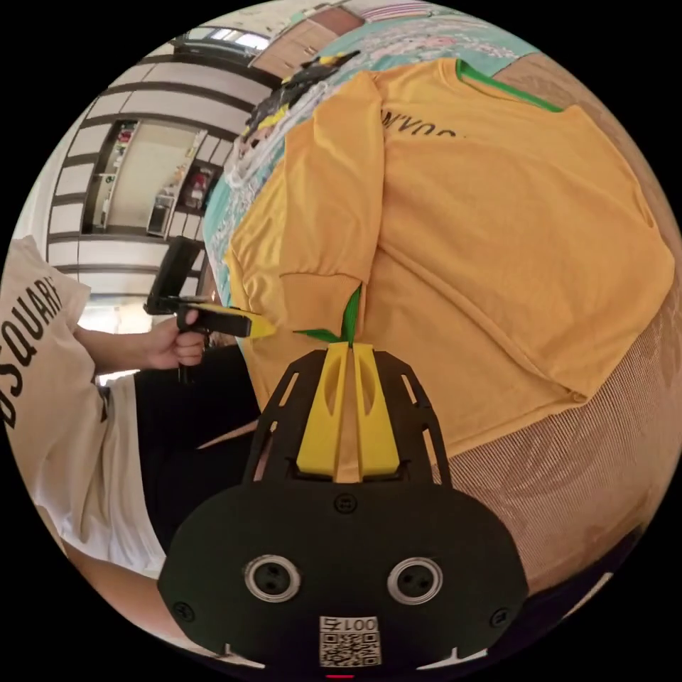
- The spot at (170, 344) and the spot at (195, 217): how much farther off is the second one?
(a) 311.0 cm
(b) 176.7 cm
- (b) 176.7 cm
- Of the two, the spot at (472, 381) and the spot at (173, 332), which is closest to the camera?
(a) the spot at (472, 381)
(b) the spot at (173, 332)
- (a) the spot at (472, 381)
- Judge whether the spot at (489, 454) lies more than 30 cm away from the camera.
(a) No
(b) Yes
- (a) No
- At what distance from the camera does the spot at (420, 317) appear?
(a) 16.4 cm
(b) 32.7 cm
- (a) 16.4 cm
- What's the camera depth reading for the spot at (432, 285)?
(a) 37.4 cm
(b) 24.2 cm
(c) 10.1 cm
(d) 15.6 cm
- (d) 15.6 cm
